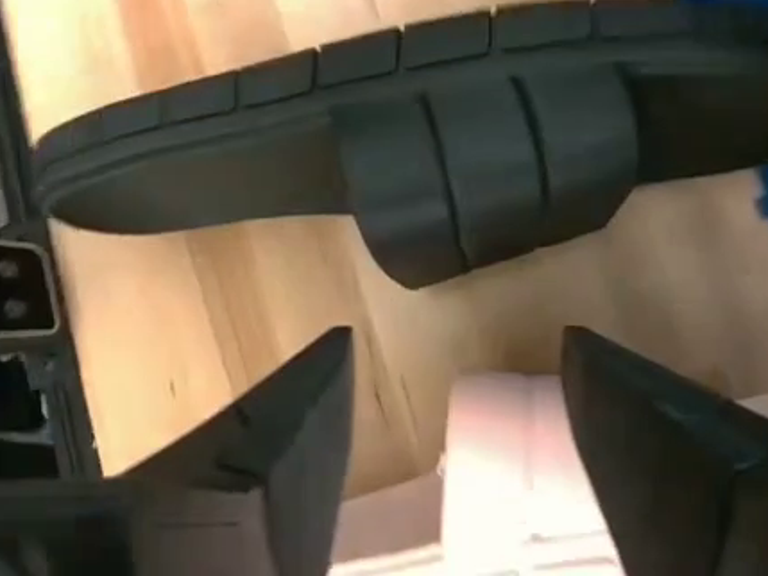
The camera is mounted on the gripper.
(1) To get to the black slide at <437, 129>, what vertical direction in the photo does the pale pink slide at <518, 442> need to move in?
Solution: Up.
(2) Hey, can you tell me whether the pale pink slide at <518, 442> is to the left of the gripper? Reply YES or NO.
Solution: NO.
